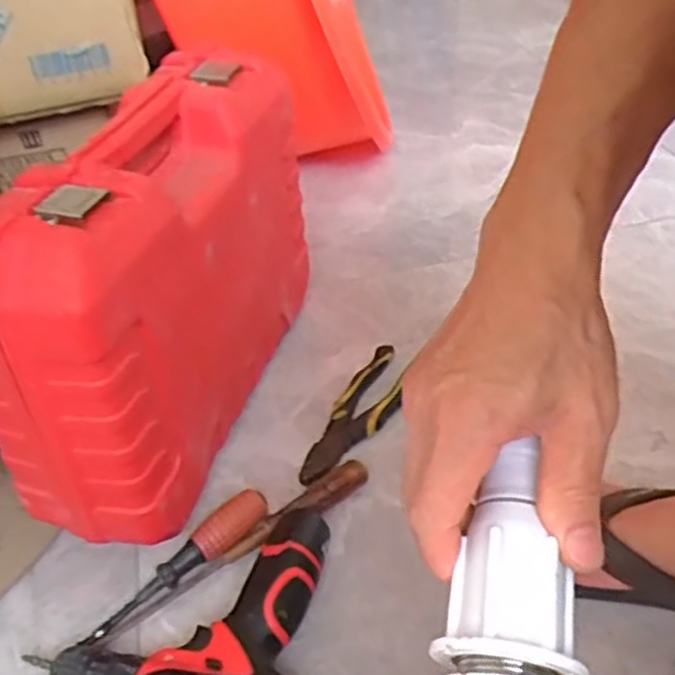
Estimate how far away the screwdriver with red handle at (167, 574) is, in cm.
61.5
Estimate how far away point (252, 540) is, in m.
0.613
